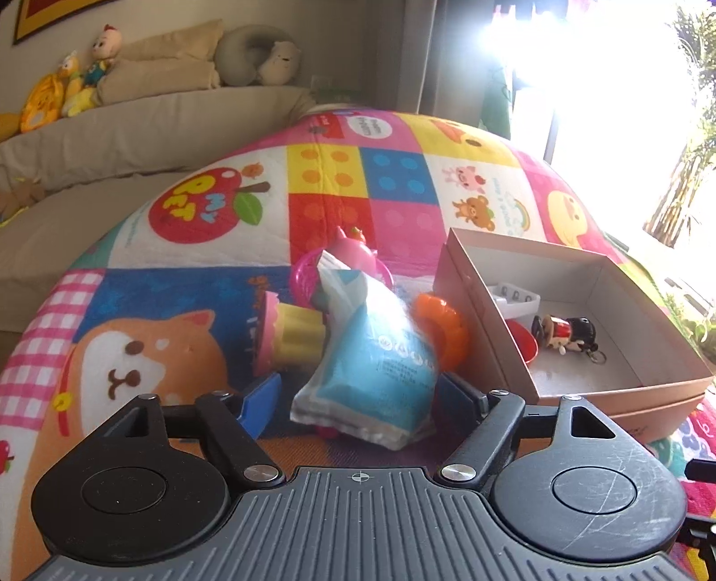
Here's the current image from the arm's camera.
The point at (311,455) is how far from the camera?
169 millimetres.

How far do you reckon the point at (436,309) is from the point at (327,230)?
197 millimetres.

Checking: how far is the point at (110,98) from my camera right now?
765 millimetres.

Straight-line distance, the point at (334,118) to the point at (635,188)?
2193 millimetres.

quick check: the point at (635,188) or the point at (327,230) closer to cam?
The point at (327,230).

